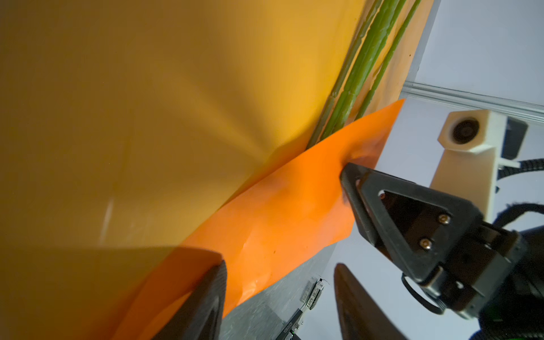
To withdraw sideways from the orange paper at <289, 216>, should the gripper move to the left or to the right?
left
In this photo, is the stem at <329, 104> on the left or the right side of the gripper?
right
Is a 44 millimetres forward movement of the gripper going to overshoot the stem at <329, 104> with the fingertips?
nope
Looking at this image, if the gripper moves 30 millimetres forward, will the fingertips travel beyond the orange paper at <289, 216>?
nope
